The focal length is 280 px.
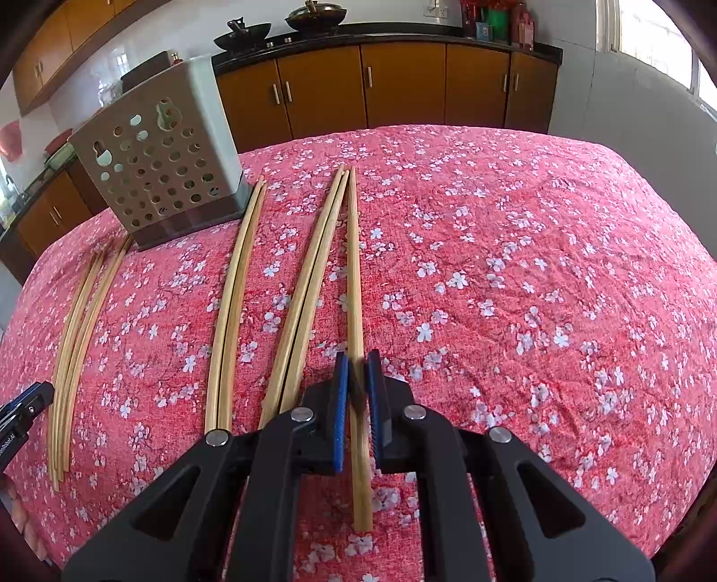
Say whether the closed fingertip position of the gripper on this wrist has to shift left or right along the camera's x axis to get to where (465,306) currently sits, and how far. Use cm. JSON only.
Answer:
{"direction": "right", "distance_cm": 5.8}

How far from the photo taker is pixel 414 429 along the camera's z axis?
2.72 inches

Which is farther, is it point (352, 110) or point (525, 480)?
point (352, 110)

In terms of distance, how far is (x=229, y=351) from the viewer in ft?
0.437

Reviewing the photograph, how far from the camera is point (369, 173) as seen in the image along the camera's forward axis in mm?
236

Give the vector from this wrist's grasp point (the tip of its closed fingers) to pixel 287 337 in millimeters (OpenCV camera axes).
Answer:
(-37, -13, 7)

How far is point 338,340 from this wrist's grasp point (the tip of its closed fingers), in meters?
0.018

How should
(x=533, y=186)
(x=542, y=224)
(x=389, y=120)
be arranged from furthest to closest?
(x=389, y=120) → (x=533, y=186) → (x=542, y=224)

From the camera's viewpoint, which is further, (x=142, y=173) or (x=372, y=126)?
(x=372, y=126)

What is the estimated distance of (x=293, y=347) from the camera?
0.133 m

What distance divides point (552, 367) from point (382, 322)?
0.311 feet

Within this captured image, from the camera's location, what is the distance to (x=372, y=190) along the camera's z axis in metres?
0.217

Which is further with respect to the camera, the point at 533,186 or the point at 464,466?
the point at 533,186

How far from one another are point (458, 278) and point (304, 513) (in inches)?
5.75

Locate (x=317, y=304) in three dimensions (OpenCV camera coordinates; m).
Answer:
(-0.022, 0.007, 0.152)

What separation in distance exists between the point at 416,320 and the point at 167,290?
0.173 meters

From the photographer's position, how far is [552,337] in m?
0.123

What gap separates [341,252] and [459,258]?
0.075m

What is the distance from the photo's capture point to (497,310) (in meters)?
0.137

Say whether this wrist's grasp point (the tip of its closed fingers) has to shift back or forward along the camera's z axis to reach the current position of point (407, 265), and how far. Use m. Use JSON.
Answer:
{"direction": "forward", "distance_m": 0.034}

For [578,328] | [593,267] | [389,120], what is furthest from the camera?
[389,120]

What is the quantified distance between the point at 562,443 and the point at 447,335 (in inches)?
3.31

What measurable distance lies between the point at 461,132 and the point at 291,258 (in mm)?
288

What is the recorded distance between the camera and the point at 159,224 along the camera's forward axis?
19.8 centimetres

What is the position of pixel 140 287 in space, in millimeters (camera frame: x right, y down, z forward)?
(-177, -3, 175)

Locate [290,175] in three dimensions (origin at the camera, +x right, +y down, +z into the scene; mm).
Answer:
(-66, -114, 249)

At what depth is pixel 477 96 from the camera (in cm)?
107.7
